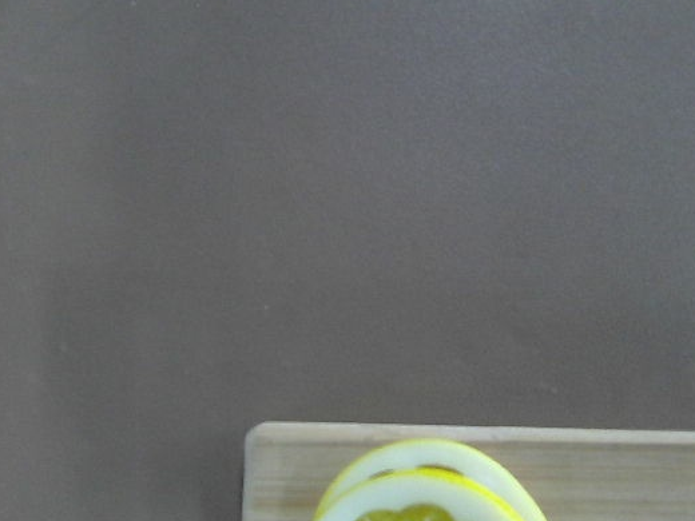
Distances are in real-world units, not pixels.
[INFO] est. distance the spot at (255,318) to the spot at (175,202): 44 mm
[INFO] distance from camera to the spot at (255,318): 183 mm
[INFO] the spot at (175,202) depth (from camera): 190 mm
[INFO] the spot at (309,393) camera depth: 178 mm
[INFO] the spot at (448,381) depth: 177 mm
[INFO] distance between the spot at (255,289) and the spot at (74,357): 58 mm
